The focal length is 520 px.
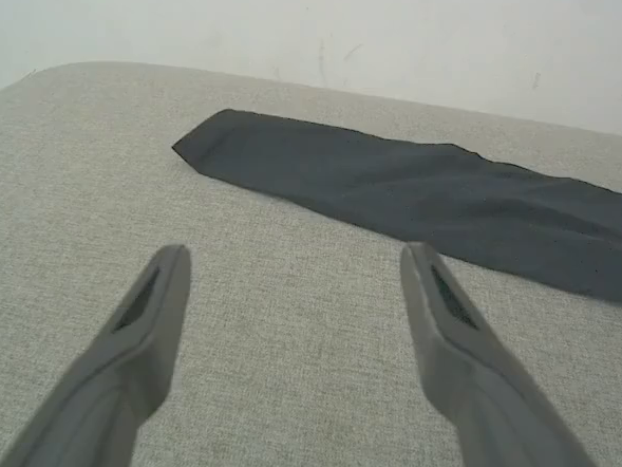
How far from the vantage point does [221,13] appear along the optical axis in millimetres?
629

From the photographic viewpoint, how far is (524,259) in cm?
28.5

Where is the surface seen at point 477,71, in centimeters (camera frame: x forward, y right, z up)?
(62.3, 20.4, 19.9)

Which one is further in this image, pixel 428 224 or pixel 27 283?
pixel 428 224

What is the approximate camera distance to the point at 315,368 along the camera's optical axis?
0.767 feet

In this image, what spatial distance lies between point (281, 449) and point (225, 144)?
8.10 inches

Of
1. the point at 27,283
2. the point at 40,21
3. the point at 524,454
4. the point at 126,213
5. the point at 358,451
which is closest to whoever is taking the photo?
the point at 524,454

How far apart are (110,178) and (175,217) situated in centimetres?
6.4

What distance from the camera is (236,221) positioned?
300 millimetres

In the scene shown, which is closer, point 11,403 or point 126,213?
point 11,403

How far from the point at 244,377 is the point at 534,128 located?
1.160ft

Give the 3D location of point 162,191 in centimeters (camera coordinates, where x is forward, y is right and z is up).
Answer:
(32.1, -9.3, 2.6)

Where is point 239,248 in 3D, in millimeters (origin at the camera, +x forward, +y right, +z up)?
(283, -40, -8)

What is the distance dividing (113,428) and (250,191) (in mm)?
259

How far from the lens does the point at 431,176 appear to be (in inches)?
13.51

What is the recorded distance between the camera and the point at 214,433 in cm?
21.3

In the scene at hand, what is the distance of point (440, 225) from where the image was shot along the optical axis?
0.303 metres

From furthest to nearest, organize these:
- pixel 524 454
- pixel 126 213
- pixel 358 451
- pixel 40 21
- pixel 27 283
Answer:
pixel 40 21 → pixel 126 213 → pixel 27 283 → pixel 358 451 → pixel 524 454

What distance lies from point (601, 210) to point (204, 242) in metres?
0.240

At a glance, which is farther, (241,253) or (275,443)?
(241,253)

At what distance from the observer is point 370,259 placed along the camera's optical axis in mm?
282

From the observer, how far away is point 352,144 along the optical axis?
0.367m

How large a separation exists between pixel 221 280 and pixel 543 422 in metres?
0.214
